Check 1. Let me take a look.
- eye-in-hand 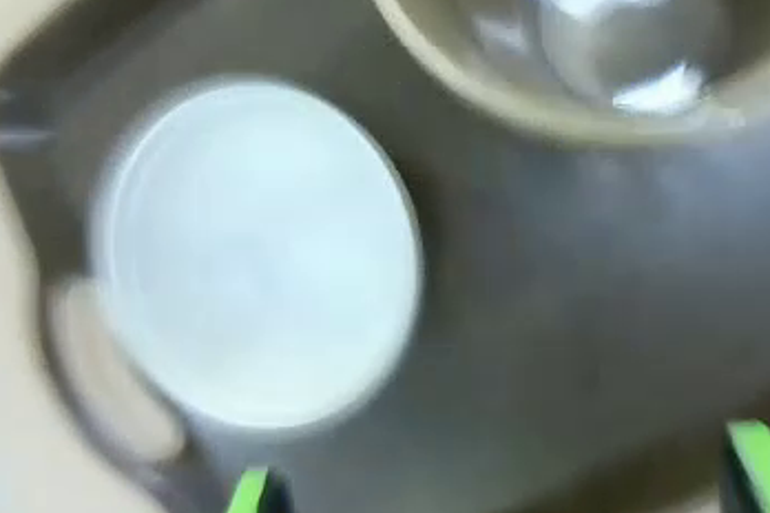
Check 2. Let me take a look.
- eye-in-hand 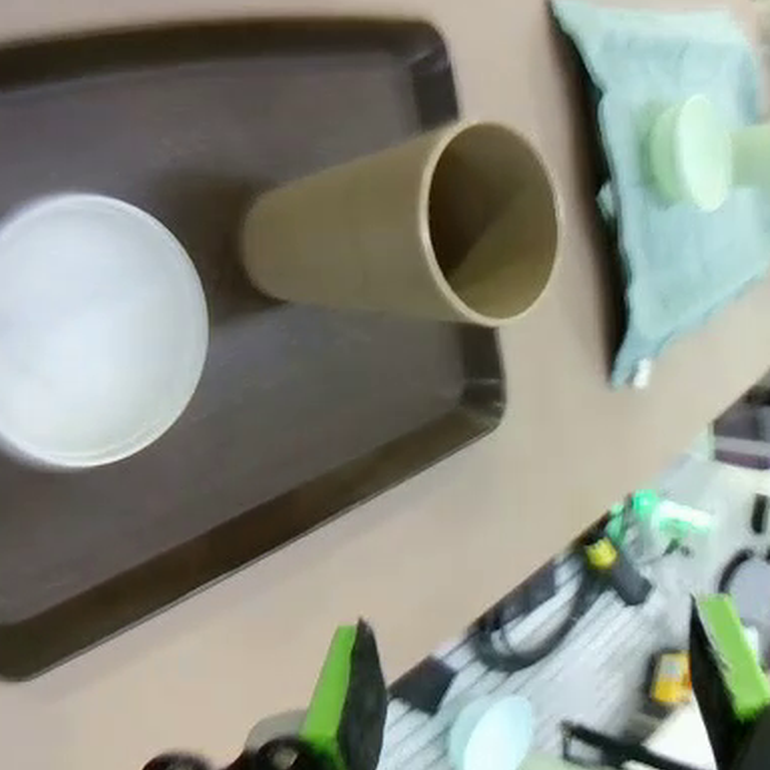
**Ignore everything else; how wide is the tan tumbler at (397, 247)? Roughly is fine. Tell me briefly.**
The width of the tan tumbler at (397, 247) is 8 cm.

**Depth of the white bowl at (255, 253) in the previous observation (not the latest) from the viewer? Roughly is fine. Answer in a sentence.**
The range from the camera to the white bowl at (255, 253) in the previous observation (not the latest) is 29 cm.

